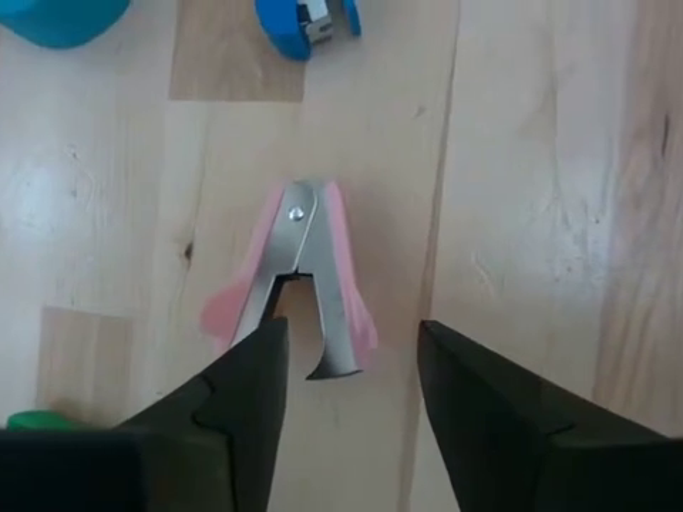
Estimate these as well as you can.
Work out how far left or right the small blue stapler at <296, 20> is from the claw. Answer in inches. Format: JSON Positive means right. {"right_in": -0.6}
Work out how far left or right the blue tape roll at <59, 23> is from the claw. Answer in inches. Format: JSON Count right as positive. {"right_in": -3.6}
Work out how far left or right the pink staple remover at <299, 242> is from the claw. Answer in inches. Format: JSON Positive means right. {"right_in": -0.5}
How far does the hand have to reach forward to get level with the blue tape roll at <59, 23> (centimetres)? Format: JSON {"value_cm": 6.8}
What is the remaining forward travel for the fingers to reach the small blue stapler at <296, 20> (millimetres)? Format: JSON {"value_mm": 44}
